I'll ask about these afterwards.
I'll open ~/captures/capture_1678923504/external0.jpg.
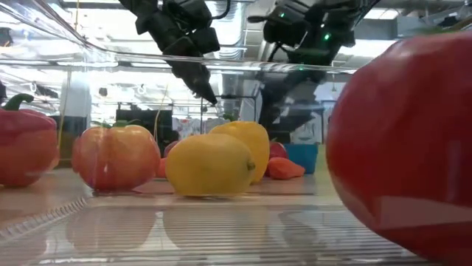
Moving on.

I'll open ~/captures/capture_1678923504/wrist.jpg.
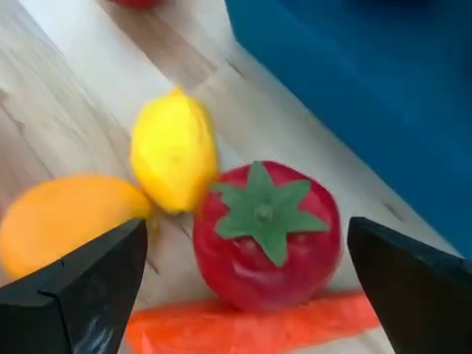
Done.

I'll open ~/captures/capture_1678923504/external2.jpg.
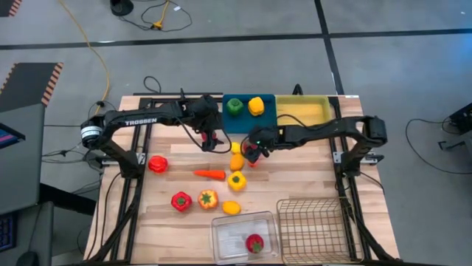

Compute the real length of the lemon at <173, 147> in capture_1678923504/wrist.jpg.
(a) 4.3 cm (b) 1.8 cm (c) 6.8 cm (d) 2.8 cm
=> (c)
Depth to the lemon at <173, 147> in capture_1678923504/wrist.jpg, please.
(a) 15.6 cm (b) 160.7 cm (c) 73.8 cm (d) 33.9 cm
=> (a)
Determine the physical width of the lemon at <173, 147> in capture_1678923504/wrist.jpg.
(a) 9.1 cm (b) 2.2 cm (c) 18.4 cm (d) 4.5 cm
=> (d)
